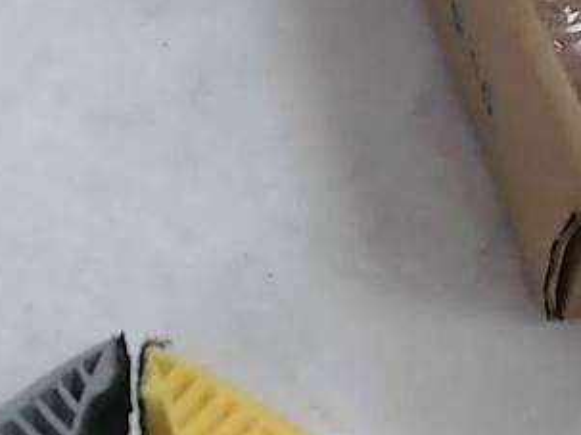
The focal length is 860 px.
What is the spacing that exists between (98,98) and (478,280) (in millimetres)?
120

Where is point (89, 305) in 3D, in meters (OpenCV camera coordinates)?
(-0.052, 0.023, 0.219)

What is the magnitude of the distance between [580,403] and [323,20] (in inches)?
5.13

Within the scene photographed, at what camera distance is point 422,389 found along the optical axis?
20.5 centimetres

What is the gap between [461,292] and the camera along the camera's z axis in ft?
0.714

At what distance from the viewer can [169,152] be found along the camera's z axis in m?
0.243

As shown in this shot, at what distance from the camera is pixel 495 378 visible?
0.676 feet

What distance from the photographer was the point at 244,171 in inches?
9.37

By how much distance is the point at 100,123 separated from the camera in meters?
0.250

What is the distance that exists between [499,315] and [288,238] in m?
0.054

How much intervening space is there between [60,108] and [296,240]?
3.34 inches

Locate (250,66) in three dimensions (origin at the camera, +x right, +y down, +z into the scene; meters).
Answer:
(-0.012, -0.045, 0.257)

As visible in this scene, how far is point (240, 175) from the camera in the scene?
9.35 inches

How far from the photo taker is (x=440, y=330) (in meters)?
0.212

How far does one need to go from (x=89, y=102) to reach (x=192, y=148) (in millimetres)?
38

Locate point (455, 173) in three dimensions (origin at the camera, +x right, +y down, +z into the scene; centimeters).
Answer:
(4.3, -1.2, 23.5)

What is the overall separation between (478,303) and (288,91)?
3.20 inches

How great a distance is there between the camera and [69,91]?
0.257m
